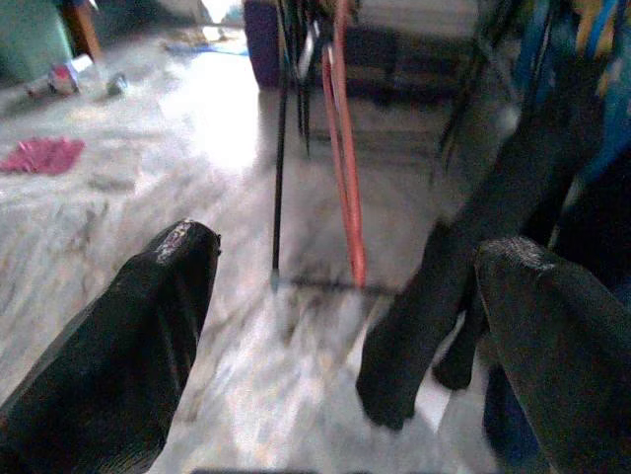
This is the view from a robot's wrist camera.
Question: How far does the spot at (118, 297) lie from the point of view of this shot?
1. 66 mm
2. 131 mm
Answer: 1

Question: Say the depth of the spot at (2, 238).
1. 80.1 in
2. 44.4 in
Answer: 2

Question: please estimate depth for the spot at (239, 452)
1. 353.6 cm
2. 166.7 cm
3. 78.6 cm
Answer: 3

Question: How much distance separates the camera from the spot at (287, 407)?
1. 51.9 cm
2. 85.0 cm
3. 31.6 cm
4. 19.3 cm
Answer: 2

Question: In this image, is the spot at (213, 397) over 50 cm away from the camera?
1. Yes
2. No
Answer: 1

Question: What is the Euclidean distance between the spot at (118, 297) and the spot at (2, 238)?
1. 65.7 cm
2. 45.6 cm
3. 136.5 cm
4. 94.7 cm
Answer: 3

